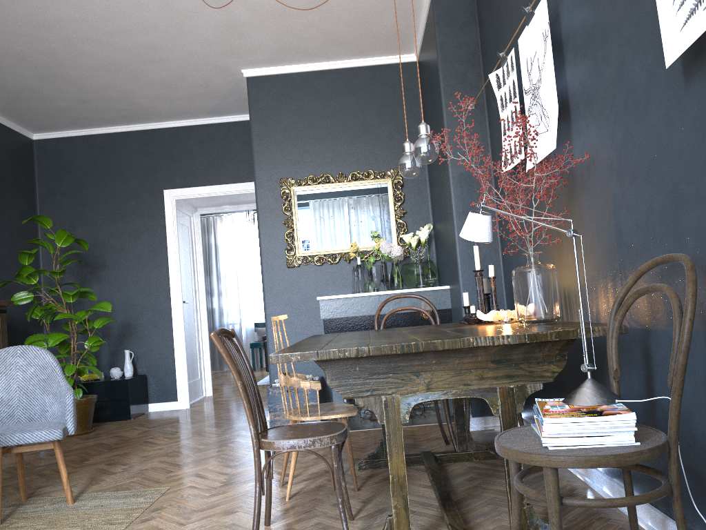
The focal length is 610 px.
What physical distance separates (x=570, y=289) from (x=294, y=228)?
287cm

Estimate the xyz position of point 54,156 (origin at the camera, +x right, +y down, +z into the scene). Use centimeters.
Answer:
(-317, -125, 648)

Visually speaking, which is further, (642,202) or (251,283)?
(251,283)

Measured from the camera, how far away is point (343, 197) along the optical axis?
17.1ft

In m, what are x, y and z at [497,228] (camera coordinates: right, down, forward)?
(0.97, -0.31, 4.09)

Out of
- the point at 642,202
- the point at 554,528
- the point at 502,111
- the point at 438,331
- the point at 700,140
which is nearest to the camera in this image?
the point at 554,528

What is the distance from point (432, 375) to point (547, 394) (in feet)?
4.91

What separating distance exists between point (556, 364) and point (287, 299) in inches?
133

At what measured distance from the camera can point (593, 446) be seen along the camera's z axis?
152cm

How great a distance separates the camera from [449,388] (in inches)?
81.2

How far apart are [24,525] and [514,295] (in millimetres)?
2402

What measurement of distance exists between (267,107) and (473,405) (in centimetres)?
305

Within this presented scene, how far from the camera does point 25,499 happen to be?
320cm

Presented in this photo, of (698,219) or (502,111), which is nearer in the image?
(698,219)

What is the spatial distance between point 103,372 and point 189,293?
125 centimetres

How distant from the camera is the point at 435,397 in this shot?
207cm

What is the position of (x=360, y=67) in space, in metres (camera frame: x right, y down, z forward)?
(0.07, -1.79, 5.30)

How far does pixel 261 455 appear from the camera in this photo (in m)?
3.81

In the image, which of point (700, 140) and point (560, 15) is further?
point (560, 15)

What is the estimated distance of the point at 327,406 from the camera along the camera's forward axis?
3.08 meters

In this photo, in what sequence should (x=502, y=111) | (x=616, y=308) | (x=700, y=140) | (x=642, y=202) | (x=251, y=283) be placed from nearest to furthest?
(x=700, y=140), (x=616, y=308), (x=642, y=202), (x=502, y=111), (x=251, y=283)

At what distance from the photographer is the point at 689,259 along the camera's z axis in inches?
62.2

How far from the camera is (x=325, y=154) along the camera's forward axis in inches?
207
